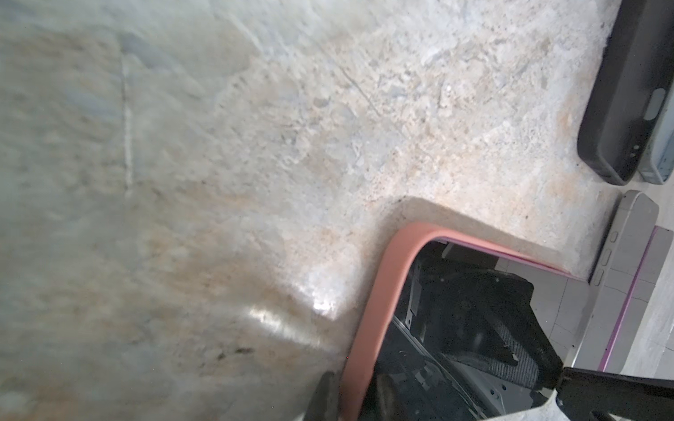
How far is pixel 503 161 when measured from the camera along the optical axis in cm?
12.3

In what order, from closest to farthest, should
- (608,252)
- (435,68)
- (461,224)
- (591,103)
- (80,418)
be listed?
(80,418) < (435,68) < (461,224) < (591,103) < (608,252)

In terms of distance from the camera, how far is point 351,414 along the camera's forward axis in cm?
9.3

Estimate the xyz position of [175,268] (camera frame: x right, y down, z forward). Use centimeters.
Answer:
(-3.5, 1.2, 6.7)

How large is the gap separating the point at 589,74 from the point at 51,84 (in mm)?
203

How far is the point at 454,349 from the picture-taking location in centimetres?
12.0

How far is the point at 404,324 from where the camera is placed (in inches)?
3.90

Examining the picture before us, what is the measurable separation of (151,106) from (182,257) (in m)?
0.029

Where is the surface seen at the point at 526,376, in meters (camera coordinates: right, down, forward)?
(0.107, 0.088, 0.163)

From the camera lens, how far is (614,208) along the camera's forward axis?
0.688 ft

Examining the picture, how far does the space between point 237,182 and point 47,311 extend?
4.0cm

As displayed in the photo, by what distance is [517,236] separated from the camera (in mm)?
143

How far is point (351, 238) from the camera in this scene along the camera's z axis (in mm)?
90

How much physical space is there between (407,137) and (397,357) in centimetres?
6.8

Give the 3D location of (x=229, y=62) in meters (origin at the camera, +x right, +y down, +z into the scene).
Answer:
(-0.022, -0.029, 0.064)

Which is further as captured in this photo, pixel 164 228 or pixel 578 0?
pixel 578 0

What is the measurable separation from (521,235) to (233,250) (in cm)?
13.7

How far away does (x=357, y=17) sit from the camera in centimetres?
7.6

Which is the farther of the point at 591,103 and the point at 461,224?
the point at 591,103

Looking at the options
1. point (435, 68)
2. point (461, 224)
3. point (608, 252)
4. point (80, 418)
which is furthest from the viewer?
point (608, 252)

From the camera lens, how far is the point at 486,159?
0.382ft

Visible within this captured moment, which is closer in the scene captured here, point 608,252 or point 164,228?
point 164,228
